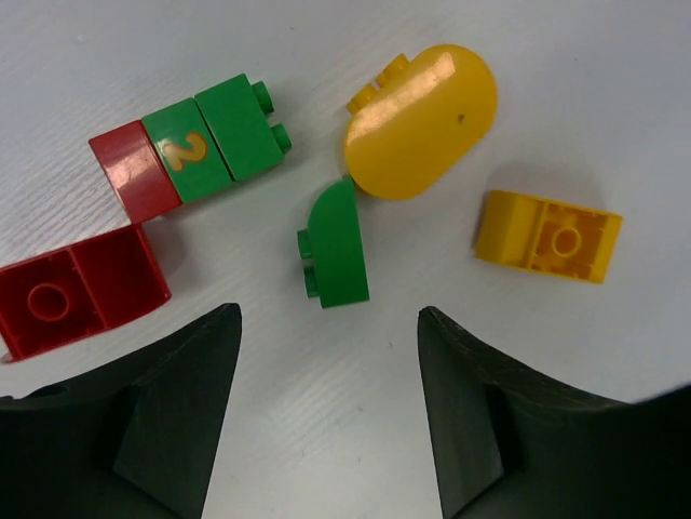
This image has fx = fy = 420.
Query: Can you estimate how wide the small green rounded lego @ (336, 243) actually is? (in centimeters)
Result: 2.4 cm
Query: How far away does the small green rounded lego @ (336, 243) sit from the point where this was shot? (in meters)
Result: 0.155 m
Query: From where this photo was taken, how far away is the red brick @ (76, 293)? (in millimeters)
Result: 140 mm
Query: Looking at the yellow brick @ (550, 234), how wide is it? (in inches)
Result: 1.2 in
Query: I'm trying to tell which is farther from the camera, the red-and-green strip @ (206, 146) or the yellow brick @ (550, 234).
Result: The yellow brick
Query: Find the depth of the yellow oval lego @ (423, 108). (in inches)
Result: 5.9 in
